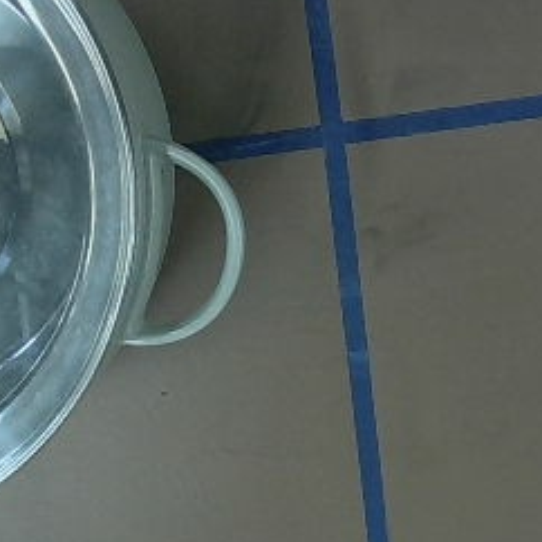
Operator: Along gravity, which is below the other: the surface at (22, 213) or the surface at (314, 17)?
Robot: The surface at (314, 17)
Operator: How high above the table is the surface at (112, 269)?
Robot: 0.130 m
